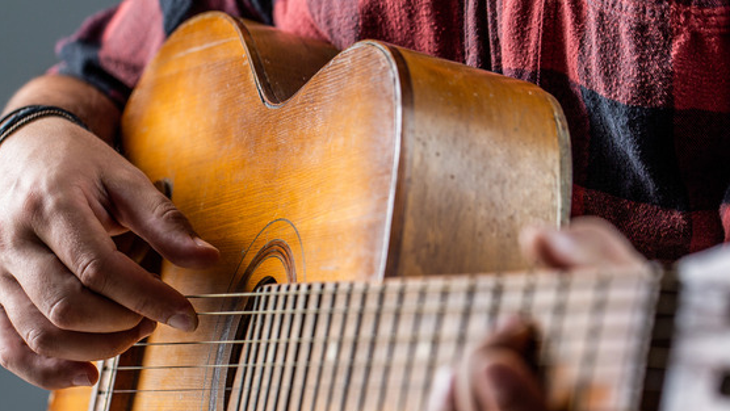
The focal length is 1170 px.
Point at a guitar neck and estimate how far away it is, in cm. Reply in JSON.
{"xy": [435, 331], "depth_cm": 88.0}
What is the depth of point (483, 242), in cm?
102.0
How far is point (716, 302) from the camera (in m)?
0.74
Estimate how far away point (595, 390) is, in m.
0.77
